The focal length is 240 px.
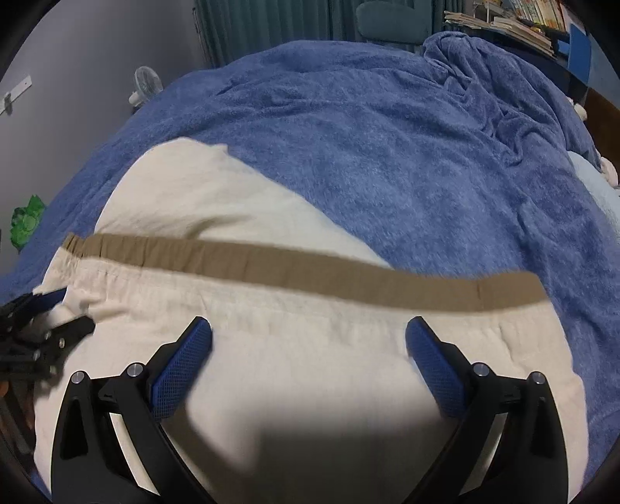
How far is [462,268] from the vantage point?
19.3 cm

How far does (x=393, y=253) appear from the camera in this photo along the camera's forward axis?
20.9cm

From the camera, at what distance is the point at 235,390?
0.09 m

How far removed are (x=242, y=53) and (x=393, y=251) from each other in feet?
7.92

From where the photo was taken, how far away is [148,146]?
375mm

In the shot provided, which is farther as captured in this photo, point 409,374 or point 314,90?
point 314,90

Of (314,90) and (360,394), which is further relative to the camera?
(314,90)

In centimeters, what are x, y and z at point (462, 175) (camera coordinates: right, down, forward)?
(20.6, -10.7, 26.4)

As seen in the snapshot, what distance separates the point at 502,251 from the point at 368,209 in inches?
6.34

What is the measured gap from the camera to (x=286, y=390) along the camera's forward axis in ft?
0.30

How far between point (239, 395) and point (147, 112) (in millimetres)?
885

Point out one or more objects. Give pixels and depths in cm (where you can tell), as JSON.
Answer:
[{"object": "green curtain", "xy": [270, 28]}, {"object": "blue blanket", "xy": [426, 154], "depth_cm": 29.4}]

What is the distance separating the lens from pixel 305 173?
0.970 ft

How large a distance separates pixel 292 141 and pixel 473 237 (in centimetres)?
28.8

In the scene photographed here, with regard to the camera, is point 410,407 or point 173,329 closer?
point 410,407

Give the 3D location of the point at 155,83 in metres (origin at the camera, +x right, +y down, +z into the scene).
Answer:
(-1.153, -1.272, 1.150)

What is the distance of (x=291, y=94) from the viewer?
0.41 m

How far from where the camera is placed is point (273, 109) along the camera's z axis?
0.40 metres
